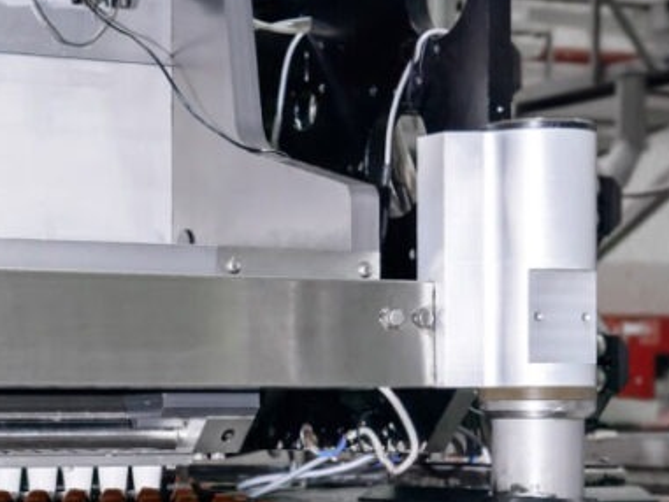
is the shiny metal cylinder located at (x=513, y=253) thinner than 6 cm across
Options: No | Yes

No

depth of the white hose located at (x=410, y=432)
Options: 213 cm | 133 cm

213 cm

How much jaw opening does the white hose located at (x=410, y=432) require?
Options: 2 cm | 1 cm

1 cm

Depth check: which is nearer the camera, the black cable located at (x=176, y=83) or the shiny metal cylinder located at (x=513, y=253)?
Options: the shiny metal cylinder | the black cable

the shiny metal cylinder

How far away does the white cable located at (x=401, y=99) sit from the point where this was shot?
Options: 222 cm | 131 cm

222 cm

